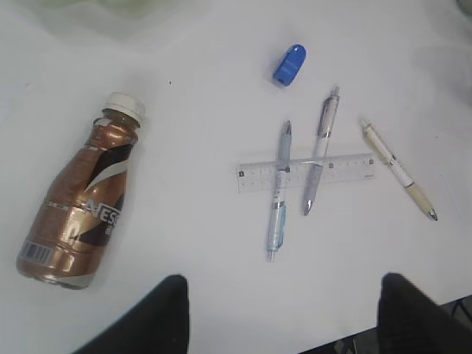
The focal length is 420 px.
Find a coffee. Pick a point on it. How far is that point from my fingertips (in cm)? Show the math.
Where the fingertips would meet: pixel (285, 305), depth ≈ 12.0 cm
Coffee: pixel (83, 207), depth ≈ 32.9 cm
Ahead = object depth - fingertip depth = 32.9 - 12.0 = 20.9 cm
Right of the fingertips ≈ -15.1 cm
Down from the fingertips ≈ -2.1 cm
Distance = sqrt(ahead^2 + right^2 + down^2) = sqrt(20.9^2 + (-15.1)^2 + (-2.1)^2) = 25.9 cm
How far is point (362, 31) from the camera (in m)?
0.497
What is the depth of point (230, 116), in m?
0.435
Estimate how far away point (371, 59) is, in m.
0.497
